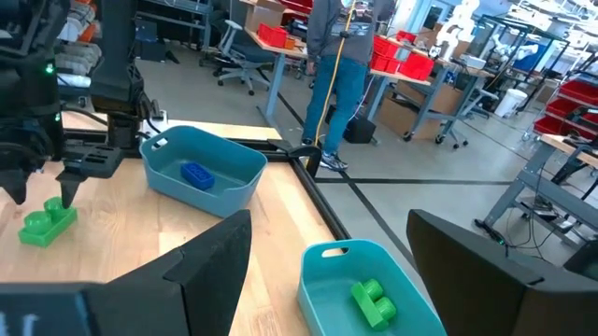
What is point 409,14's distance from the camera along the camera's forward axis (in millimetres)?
3947

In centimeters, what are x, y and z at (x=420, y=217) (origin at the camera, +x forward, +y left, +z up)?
(9.7, -3.9, -1.5)

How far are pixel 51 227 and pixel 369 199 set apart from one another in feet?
6.680

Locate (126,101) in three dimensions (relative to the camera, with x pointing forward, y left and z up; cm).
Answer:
(51.7, 30.0, 11.7)

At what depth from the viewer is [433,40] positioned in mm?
3121

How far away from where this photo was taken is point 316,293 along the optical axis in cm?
44.0

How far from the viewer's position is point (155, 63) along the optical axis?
3.481 metres

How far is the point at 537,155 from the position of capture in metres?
2.102

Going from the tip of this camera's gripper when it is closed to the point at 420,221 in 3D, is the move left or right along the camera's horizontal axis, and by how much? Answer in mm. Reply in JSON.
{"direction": "right", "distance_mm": 28}

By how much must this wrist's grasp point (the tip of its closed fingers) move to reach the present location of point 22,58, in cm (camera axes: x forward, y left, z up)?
(17.3, 27.2, 12.3)

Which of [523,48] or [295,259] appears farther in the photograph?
[523,48]

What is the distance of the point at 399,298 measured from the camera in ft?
1.357

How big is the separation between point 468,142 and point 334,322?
430.4cm

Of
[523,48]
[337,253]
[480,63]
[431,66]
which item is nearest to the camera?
[337,253]

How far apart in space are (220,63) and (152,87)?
1004mm

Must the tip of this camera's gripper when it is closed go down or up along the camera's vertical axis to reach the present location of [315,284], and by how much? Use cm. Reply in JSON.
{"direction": "down", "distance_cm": 15.1}

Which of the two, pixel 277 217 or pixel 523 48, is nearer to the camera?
pixel 277 217

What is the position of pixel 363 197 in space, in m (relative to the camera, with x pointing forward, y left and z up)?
(2.249, -0.470, -0.211)

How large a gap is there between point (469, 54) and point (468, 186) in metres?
1.596

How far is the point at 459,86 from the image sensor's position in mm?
3418

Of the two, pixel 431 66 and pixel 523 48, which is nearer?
pixel 431 66

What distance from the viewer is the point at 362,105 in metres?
3.454

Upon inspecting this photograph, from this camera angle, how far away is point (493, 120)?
16.724 feet

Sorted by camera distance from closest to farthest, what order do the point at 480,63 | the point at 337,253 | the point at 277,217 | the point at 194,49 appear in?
the point at 337,253 → the point at 277,217 → the point at 480,63 → the point at 194,49

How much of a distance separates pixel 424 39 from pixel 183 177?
3508mm

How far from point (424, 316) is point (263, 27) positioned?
2.420m

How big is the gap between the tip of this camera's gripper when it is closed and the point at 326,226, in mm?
479
